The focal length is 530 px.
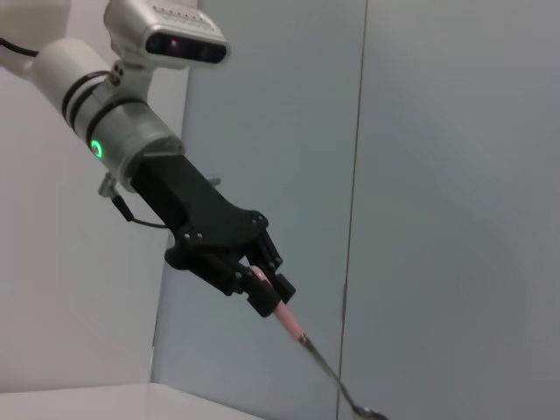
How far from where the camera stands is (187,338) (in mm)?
906

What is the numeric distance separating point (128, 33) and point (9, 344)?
60.6cm

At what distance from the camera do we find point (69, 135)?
0.84 metres

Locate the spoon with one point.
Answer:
(294, 325)

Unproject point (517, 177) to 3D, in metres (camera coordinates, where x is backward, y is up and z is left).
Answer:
(-0.615, 0.039, -0.266)

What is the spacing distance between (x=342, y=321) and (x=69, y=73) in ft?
1.61

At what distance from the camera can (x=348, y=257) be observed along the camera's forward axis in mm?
736

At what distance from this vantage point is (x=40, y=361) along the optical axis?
2.606 feet

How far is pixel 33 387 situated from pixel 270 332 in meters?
0.36

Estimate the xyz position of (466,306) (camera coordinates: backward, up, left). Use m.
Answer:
(-0.621, -0.111, -0.211)

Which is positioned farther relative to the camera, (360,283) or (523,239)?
(360,283)

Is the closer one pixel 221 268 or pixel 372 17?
pixel 221 268

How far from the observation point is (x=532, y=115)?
2.031ft

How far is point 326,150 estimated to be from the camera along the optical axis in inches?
31.43

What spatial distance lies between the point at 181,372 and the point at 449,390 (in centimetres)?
46.7

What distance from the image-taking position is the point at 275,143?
2.847 feet

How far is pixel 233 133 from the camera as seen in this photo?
0.94 metres

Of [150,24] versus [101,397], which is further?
[101,397]
